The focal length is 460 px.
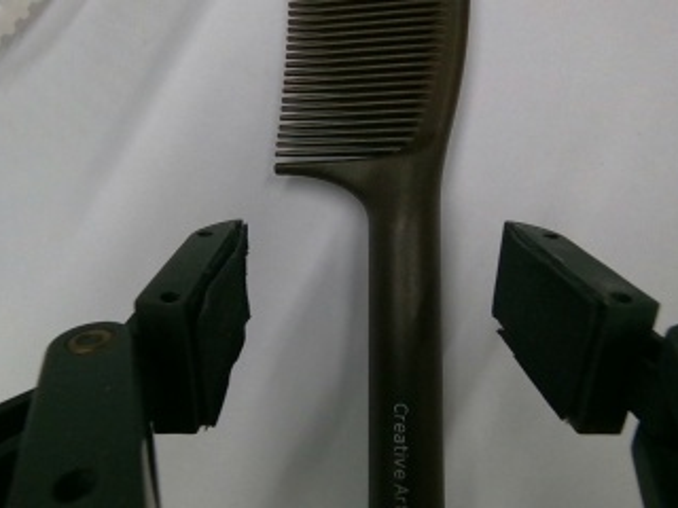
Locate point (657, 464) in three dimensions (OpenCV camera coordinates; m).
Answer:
(0.045, 0.030, 0.065)

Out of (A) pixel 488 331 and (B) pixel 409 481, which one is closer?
(B) pixel 409 481

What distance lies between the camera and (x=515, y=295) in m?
0.09

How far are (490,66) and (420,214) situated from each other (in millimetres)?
52

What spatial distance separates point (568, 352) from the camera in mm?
77

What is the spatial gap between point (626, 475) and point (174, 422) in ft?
0.40

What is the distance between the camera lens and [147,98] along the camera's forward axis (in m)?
0.14

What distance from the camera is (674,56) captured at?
0.13m

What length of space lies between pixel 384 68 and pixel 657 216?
3.40 inches

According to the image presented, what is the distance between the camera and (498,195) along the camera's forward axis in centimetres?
13.0

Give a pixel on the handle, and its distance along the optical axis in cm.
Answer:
[405, 318], 11.5 cm

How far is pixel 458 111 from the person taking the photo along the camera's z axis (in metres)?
0.13

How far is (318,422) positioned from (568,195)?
95 mm

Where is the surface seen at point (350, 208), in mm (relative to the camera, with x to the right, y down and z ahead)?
(3, -13, 133)

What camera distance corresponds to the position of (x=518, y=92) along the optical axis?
0.13m

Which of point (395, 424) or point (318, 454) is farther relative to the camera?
point (318, 454)

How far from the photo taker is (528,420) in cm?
12.6

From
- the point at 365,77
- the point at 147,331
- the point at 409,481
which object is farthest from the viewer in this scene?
the point at 365,77
